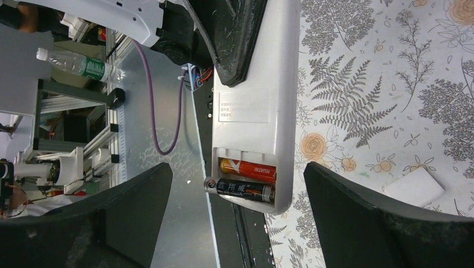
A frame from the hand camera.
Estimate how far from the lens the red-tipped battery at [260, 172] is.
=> The red-tipped battery at [260, 172] sits about 131 mm away.
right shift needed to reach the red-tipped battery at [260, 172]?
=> Yes
